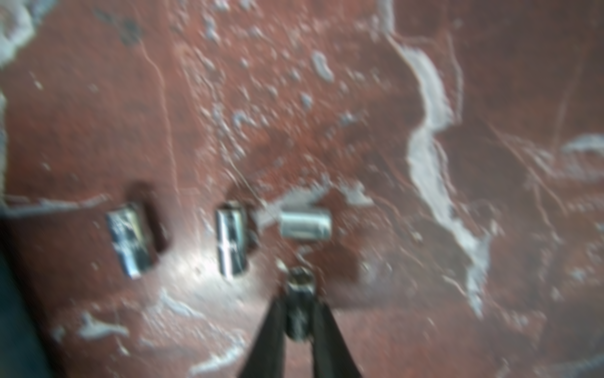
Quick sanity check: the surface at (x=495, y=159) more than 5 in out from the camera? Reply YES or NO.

NO

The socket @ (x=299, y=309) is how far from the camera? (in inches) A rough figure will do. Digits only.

3

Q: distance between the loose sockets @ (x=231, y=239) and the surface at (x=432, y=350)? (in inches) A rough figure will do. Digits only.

4

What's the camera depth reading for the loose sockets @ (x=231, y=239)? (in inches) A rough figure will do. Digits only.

3

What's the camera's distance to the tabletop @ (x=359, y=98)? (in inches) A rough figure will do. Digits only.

3

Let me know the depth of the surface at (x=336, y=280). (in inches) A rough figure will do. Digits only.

4

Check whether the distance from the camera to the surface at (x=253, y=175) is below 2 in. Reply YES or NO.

NO

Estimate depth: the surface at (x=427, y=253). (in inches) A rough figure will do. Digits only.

4

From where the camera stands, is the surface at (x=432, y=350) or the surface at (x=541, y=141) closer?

surface at (x=541, y=141)

